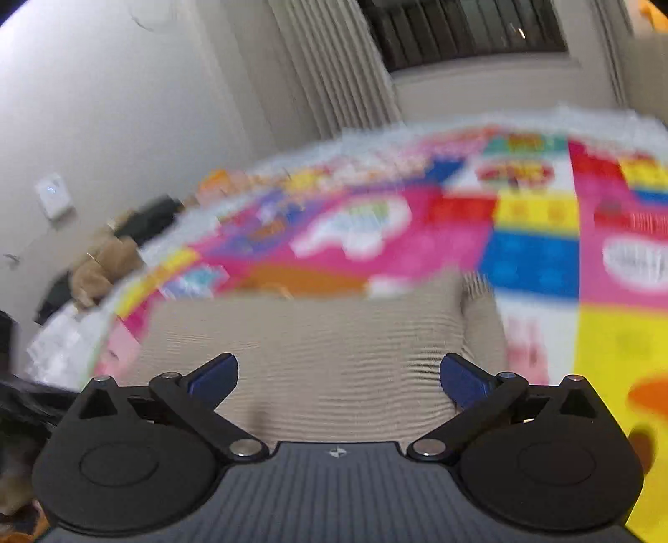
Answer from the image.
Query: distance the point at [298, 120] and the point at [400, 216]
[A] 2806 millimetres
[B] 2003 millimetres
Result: B
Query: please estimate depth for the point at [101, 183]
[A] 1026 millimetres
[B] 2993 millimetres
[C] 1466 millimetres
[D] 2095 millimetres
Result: A
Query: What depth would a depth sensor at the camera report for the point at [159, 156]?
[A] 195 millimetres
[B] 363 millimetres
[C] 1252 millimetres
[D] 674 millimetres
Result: C
